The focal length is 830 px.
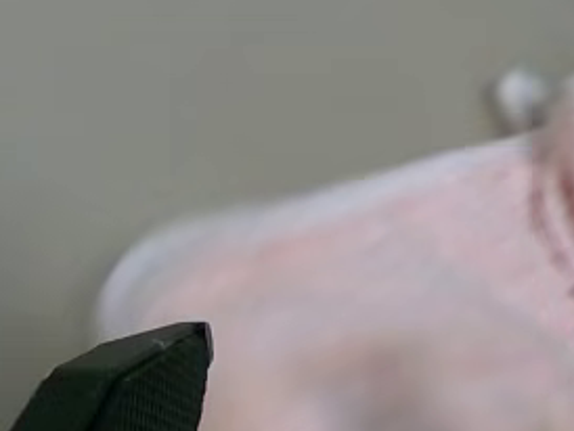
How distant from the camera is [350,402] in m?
0.187

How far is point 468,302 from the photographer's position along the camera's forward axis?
0.225m

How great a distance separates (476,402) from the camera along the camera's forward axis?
0.657ft

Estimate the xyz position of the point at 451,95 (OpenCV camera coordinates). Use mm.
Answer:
(58, -42, 290)

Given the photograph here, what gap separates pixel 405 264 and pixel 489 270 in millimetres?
29

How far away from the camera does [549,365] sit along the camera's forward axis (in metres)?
0.220

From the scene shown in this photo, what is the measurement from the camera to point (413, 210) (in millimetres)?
243

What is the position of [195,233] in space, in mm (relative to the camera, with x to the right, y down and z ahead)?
(-21, 5, 205)

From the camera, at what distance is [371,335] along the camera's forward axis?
203 mm

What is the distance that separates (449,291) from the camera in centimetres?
22.5

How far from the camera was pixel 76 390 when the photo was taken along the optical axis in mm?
77

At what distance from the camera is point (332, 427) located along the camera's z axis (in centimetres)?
18.0

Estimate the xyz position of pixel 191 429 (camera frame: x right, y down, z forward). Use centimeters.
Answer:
(-1.1, 2.6, 9.9)
